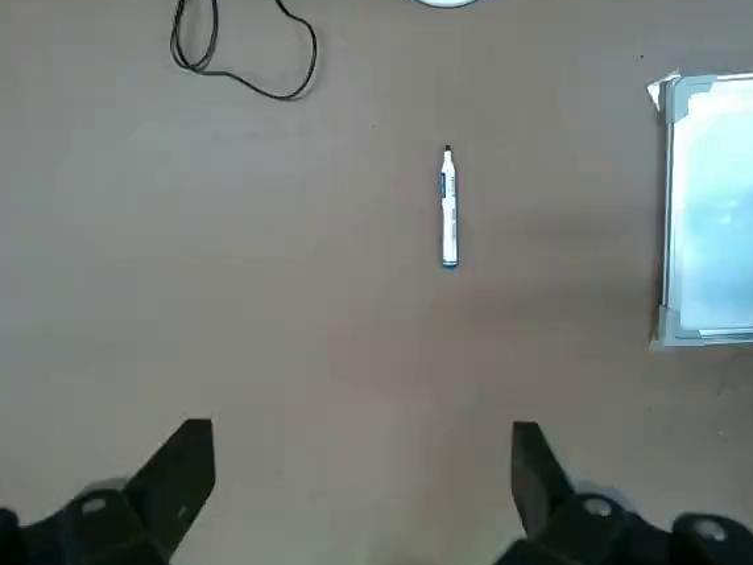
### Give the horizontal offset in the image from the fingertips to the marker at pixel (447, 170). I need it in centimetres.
right by 6.2 cm

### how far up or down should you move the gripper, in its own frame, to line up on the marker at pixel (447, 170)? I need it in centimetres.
up by 10.0 cm

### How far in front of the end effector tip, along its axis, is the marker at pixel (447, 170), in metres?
approx. 0.428 m

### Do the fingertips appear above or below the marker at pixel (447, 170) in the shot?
below

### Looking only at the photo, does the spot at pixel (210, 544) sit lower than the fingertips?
yes

